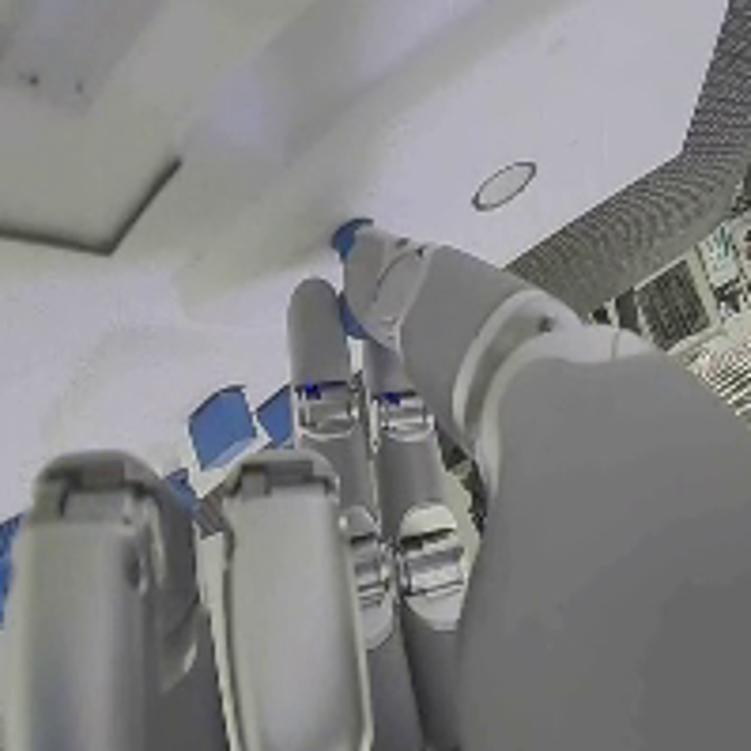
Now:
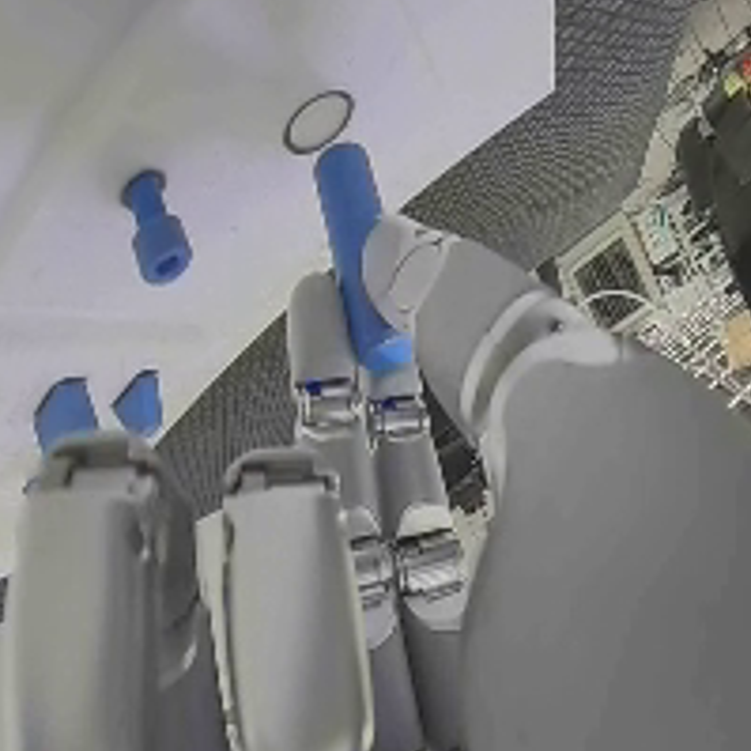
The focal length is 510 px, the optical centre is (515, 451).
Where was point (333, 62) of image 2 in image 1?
[529, 138]
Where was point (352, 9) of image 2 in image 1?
[555, 97]
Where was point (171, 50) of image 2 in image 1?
[413, 124]
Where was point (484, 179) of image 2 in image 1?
[600, 222]
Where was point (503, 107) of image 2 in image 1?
[638, 170]
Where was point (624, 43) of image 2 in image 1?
[745, 115]
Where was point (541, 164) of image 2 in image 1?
[651, 212]
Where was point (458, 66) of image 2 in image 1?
[616, 140]
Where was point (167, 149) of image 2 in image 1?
[380, 203]
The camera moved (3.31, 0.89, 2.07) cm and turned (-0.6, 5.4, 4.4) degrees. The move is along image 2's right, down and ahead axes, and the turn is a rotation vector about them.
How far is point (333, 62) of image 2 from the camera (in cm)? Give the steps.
Same point in image 1: (529, 138)
Lens distortion: too large to triangulate
Estimated depth: about 11.6 cm
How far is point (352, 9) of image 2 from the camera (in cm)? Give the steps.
Same point in image 1: (555, 97)
Lens distortion: too large to triangulate
Estimated depth: about 10.4 cm
